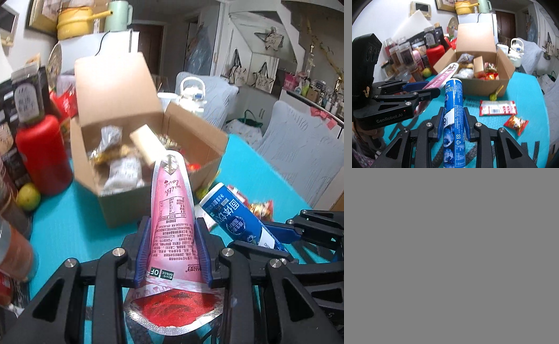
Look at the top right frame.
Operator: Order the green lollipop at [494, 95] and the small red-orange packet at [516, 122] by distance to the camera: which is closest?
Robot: small red-orange packet
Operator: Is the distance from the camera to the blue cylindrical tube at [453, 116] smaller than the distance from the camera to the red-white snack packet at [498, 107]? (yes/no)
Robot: Yes.
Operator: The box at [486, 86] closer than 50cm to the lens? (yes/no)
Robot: Yes.
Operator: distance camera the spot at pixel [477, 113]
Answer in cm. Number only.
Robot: 23.4
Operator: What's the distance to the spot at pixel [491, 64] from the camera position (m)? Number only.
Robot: 0.340
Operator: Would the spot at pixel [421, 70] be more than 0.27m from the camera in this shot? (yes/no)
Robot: Yes.
